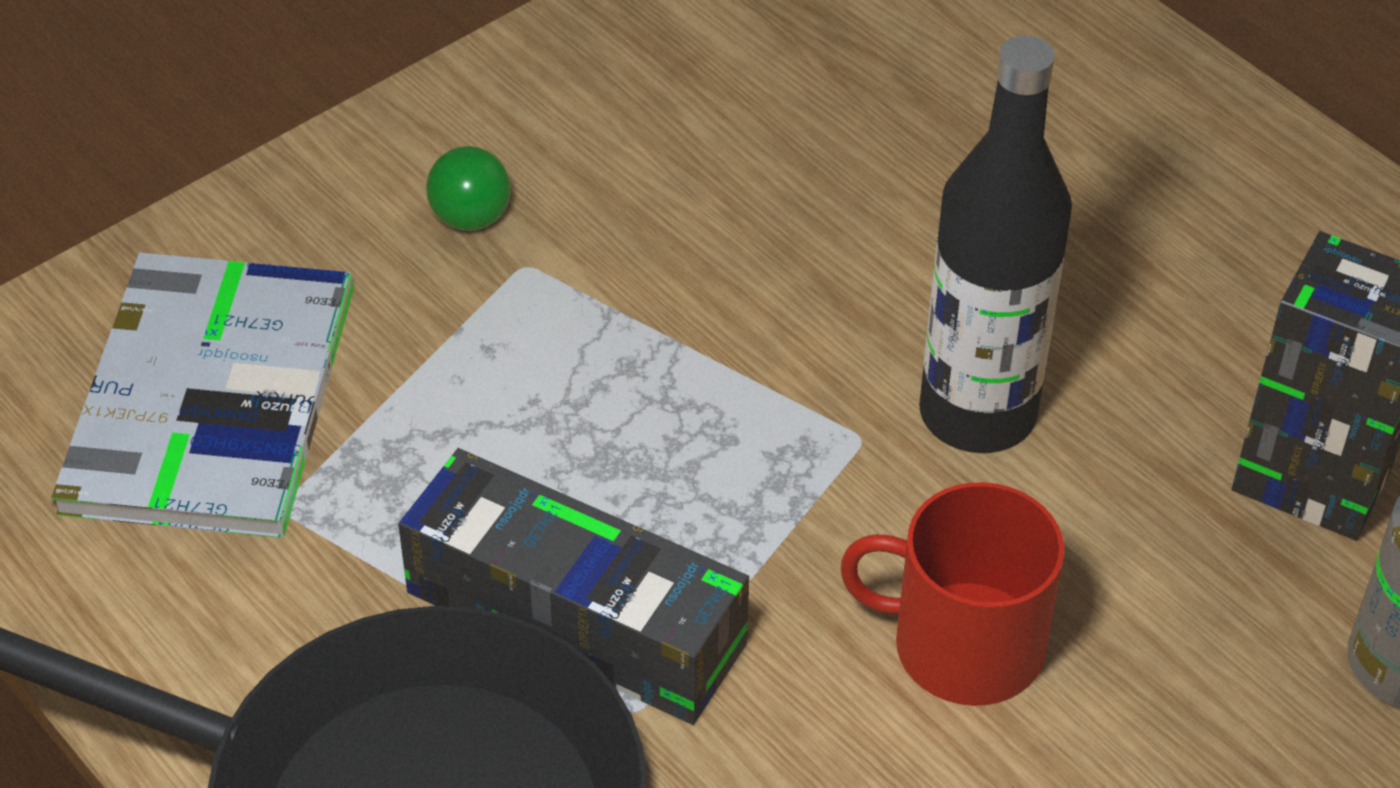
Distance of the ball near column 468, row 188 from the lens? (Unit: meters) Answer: ~1.72 m
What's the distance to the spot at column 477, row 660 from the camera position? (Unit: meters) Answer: ~1.51 m
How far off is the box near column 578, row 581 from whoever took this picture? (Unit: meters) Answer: ~1.48 m
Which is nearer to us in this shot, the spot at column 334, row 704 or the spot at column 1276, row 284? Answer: The spot at column 334, row 704
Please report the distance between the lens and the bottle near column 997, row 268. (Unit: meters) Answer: ~1.51 m
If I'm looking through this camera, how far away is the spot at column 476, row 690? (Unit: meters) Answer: ~1.51 m
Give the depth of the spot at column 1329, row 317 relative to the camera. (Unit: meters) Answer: ~1.48 m
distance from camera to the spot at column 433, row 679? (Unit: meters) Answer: ~1.51 m
